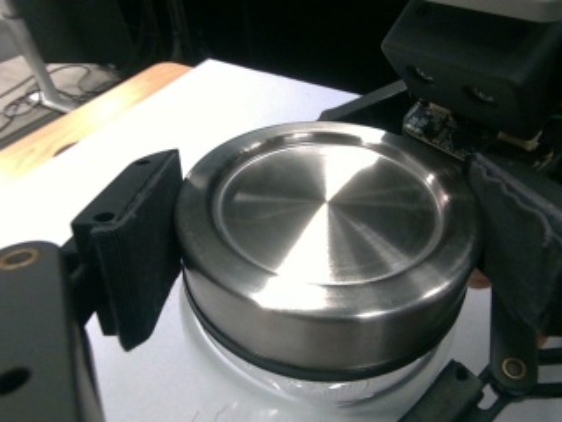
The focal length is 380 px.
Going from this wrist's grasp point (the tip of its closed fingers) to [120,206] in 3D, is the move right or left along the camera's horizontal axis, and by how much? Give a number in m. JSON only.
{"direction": "left", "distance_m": 0.042}

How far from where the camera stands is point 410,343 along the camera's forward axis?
7.5 cm

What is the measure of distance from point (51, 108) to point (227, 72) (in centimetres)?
131.5

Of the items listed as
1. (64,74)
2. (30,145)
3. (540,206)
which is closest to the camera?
(540,206)

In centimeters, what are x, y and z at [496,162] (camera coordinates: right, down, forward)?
(5.0, -1.1, 8.6)

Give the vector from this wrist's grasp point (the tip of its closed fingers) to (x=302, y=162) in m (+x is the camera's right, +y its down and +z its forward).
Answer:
(-0.004, -0.008, -0.006)

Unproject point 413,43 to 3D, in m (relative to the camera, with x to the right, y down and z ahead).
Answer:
(0.033, -0.042, 0.094)

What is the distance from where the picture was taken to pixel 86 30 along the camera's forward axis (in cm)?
141.8

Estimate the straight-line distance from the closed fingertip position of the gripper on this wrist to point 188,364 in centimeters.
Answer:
19.6

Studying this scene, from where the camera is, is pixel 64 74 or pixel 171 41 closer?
pixel 171 41

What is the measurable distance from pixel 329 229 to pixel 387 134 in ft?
0.128

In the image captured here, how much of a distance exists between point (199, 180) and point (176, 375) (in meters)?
0.197

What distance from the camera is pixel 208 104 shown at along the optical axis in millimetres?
500

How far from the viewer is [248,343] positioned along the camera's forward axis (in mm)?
79

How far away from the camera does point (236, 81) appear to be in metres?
0.546

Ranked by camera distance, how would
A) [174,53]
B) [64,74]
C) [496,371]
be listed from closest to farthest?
1. [496,371]
2. [174,53]
3. [64,74]

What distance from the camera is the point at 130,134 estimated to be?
45.6 centimetres

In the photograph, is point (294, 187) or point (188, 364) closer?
point (294, 187)

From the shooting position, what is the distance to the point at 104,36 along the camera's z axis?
4.642ft

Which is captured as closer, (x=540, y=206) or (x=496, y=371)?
(x=540, y=206)

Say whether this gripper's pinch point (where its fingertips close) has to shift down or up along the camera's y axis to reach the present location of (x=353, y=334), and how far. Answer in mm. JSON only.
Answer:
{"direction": "down", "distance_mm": 28}

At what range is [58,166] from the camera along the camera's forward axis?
1.370ft

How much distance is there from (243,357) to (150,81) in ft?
1.879

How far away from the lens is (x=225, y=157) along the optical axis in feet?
0.340

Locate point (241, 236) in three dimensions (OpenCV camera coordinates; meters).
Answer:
(-0.009, 0.006, 0.085)

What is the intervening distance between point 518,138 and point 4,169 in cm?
49.6

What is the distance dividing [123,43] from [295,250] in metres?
1.582
